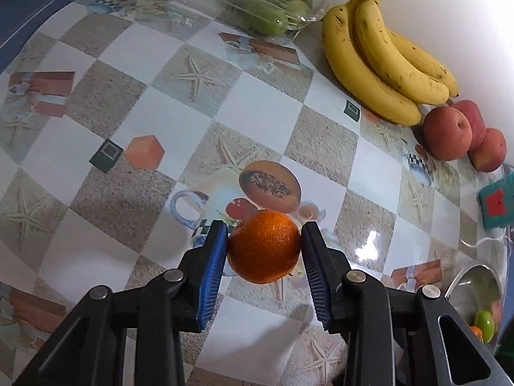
To pick up the orange at pixel (265, 243), how wide is it across (cm)? Format: JSON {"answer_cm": 3.8}
From where this photo was taken, how far away is the orange at pixel (265, 243) (cm)? Format: JSON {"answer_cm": 11.4}
